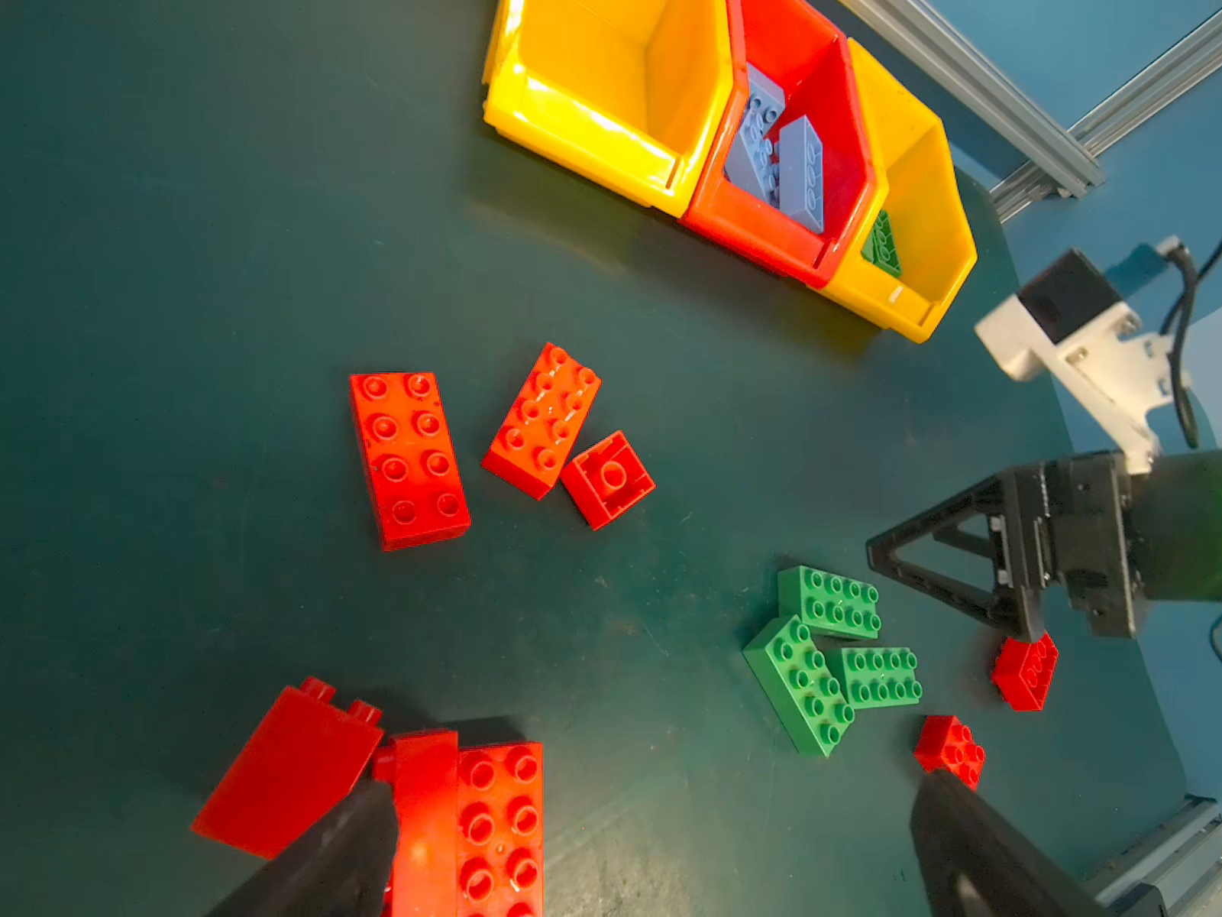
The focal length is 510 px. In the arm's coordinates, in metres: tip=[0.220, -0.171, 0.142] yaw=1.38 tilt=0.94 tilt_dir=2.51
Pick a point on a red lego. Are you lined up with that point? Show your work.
Red lego: pixel (299, 762)
Going straight down, the gripper lands at: (482, 746)
Error right in the picture ≈ -0.057 m
Error up in the picture ≈ -0.001 m
Picture right, in the arm's axes = (cos(yaw), sin(yaw)) = (cos(1.38), sin(1.38)) = (0.190, 0.982)
Picture up, in the arm's axes = (-sin(yaw), cos(yaw)) = (-0.982, 0.190)
Move = error right * picture right + error up * picture up = -0.057 * (0.190, 0.982) + (-0.001) * (-0.982, 0.190) = (-0.010, -0.056) m
Goal = tip + move = (0.220, -0.171) + (-0.010, -0.056) = (0.210, -0.227) m
Length of the move = sqrt((-0.010)^2 + (-0.056)^2) = 0.057 m
Lined up (within 0.02 m)? 0.057 >= 0.02, so no
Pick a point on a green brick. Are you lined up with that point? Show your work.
Green brick: pixel (783, 657)
Going straight down, the gripper lands at: (482, 746)
Error right in the picture ≈ 0.149 m
Error up in the picture ≈ 0.033 m
Picture right, in the arm's axes = (cos(yaw), sin(yaw)) = (cos(1.38), sin(1.38)) = (0.190, 0.982)
Picture up, in the arm's axes = (-sin(yaw), cos(yaw)) = (-0.982, 0.190)
Move = error right * picture right + error up * picture up = 0.149 * (0.190, 0.982) + 0.033 * (-0.982, 0.190) = (-0.004, 0.153) m
Goal = tip + move = (0.220, -0.171) + (-0.004, 0.153) = (0.216, -0.018) m
Length of the move = sqrt((-0.004)^2 + 0.153^2) = 0.153 m
Lined up (within 0.02 m)? 0.153 >= 0.02, so no
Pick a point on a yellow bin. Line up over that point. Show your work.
Yellow bin: pixel (610, 78)
Going straight down, the gripper lands at: (482, 746)
Error right in the picture ≈ 0.046 m
Error up in the picture ≈ 0.384 m
Picture right, in the arm's axes = (cos(yaw), sin(yaw)) = (cos(1.38), sin(1.38)) = (0.190, 0.982)
Picture up, in the arm's axes = (-sin(yaw), cos(yaw)) = (-0.982, 0.190)
Move = error right * picture right + error up * picture up = 0.046 * (0.190, 0.982) + 0.384 * (-0.982, 0.190) = (-0.368, 0.118) m
Goal = tip + move = (0.220, -0.171) + (-0.368, 0.118) = (-0.148, -0.053) m
Length of the move = sqrt((-0.368)^2 + 0.118^2) = 0.386 m
Lined up before moving (within 0.02 m)? 0.386 >= 0.02, so no
